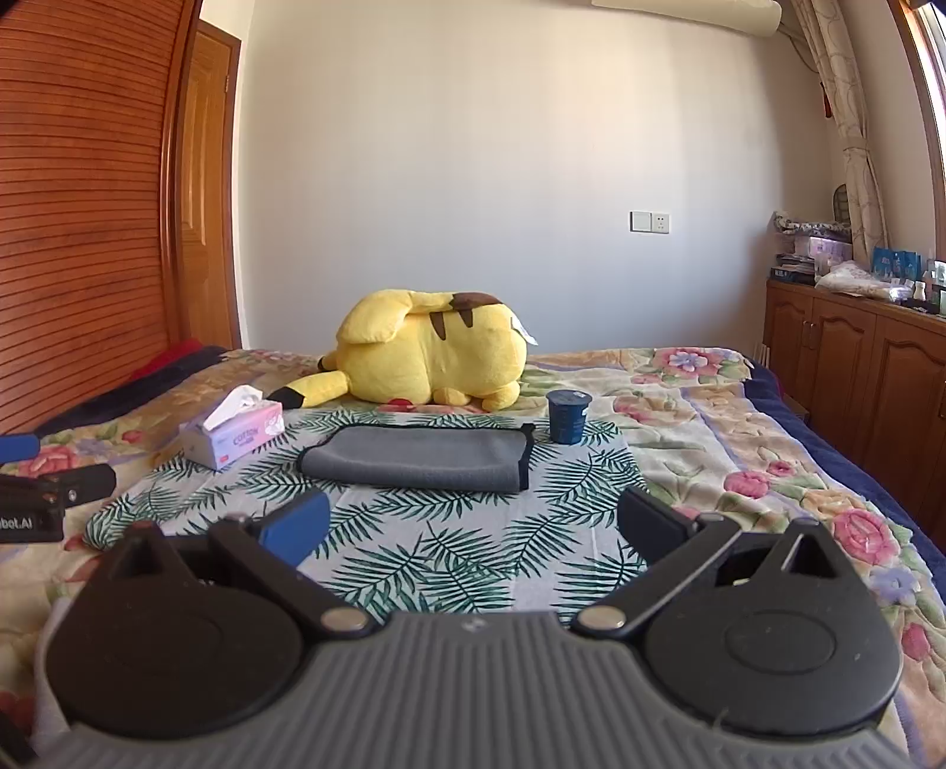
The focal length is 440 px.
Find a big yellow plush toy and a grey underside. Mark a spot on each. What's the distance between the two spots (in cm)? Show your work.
Big yellow plush toy: at (418, 348), depth ≈ 81.0 cm
Grey underside: at (369, 455), depth ≈ 55.0 cm
Gap in the image plane ≈ 16.2 cm
Depth gap = 81.0 - 55.0 = 26.0 cm
Total distance = √(gap in the image plane² + depth gap²) = √(16.2² + 26.0²) = 30.6 cm
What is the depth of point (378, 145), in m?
1.617
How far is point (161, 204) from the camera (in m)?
0.813
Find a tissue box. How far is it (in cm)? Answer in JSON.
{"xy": [218, 447], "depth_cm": 51.2}
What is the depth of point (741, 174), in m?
1.442
